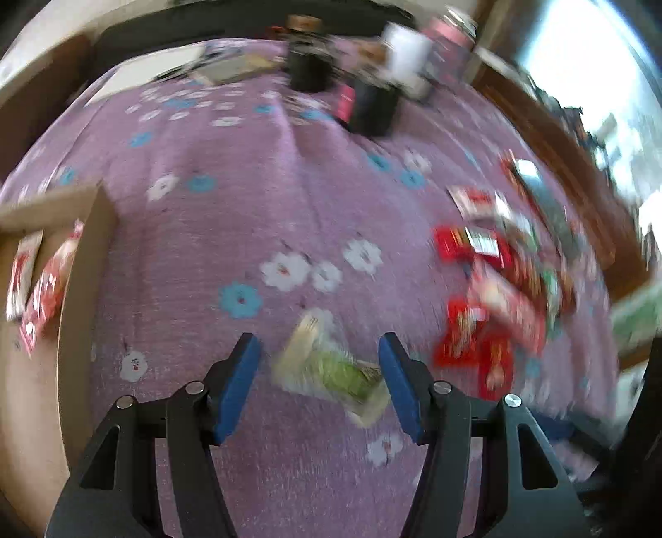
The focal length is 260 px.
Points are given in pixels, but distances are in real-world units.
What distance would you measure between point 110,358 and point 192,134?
19.0 centimetres

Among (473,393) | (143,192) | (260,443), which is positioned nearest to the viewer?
(260,443)

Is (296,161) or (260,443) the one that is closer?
(260,443)

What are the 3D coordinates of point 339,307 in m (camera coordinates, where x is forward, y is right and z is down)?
(0.140, 0.011, 0.020)

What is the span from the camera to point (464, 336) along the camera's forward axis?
13.0 cm

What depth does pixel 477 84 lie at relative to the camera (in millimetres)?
867

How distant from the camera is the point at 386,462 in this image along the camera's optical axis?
104mm

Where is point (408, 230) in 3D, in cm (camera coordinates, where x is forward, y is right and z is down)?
(17.4, 6.4, -2.9)

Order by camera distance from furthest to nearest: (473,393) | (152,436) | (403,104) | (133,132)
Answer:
(403,104)
(133,132)
(473,393)
(152,436)

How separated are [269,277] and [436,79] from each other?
1.100 feet

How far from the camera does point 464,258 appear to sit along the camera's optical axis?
0.556 ft

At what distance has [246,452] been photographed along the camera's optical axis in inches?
3.84

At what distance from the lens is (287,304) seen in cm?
13.6

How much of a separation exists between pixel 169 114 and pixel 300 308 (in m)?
0.25

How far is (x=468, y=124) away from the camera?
11.44 inches

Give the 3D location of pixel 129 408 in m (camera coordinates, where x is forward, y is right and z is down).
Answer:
(0.057, -0.062, 0.045)

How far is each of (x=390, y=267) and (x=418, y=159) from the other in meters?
0.13

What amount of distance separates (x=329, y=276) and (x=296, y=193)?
63mm

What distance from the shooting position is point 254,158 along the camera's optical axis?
17.8 cm

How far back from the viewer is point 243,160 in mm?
175

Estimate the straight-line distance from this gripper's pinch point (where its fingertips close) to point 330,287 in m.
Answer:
0.03

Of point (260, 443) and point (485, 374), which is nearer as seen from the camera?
point (260, 443)

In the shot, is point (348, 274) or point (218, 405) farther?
point (348, 274)

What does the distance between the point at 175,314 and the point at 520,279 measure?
240 millimetres

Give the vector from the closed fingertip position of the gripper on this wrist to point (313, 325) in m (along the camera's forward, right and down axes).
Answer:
(0.002, -0.003, -0.006)

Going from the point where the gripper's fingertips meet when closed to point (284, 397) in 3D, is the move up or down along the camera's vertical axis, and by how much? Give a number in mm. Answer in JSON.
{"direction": "down", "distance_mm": 27}

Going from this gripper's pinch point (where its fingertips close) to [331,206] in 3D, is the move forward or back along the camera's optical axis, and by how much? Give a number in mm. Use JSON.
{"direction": "forward", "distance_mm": 39}
